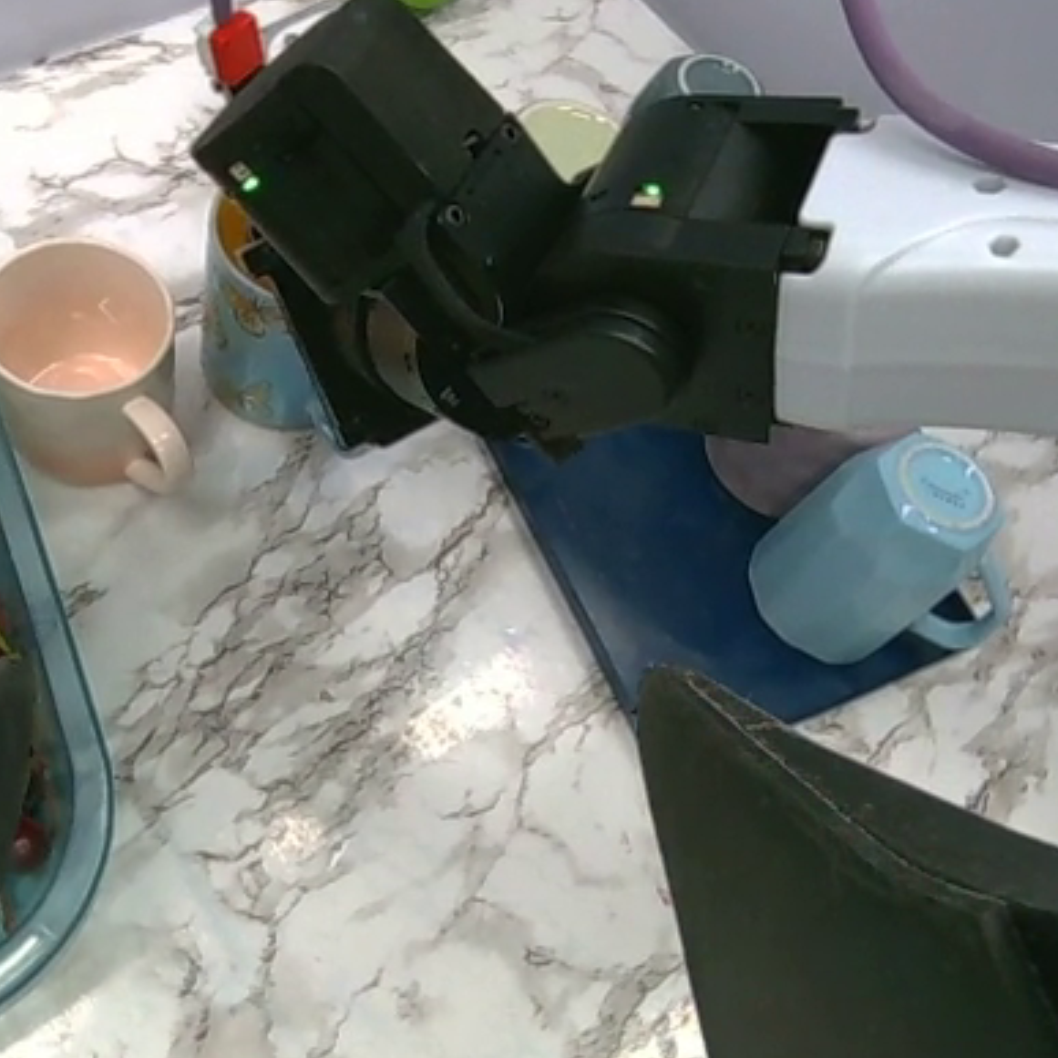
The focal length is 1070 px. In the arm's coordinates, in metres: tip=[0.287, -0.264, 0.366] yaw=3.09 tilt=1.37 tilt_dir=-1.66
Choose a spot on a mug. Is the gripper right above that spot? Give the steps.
Mug: at (72, 318)
Spot straight below the gripper: (230, 976)
Offset right in the picture ≈ -0.096 m
Offset up in the picture ≈ 0.288 m
Picture right, in the arm's axes = (cos(yaw), sin(yaw)) = (cos(3.09), sin(3.09)) = (-0.999, 0.052)
Picture up, in the arm's axes = (-sin(yaw), cos(yaw)) = (-0.052, -0.999)
Move = offset right · picture right + offset up · picture up = -0.096 · (-0.999, 0.052) + 0.288 · (-0.052, -0.999) = (0.081, -0.293) m
Goal = tip + move = (0.287, -0.264) + (0.081, -0.293) = (0.368, -0.557) m
Length of the move = √(0.081² + (-0.293)²) = 0.304 m
Lined up (within 0.02 m)? 0.304 ≥ 0.02, so no
